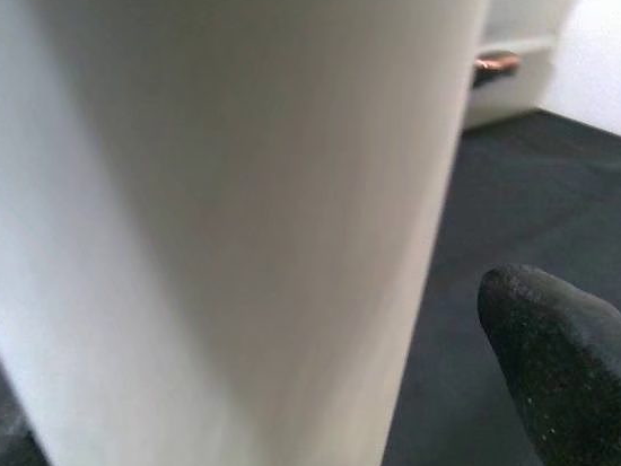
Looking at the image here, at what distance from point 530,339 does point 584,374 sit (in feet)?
0.037

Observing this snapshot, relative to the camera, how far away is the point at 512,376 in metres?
0.079

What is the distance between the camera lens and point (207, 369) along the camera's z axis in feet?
0.240

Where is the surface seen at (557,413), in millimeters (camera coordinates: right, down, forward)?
(37, 27, 69)

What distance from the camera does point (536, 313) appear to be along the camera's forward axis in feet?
0.257

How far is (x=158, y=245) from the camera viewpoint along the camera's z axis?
0.268ft

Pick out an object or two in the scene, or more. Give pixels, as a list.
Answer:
- leg [204, 223]

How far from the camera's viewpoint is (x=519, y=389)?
0.251 ft

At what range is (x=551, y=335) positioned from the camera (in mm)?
74

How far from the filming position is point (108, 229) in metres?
0.079

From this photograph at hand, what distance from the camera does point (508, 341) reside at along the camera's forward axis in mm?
82

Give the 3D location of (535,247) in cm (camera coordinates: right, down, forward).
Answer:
(18.5, 1.2, 38.2)
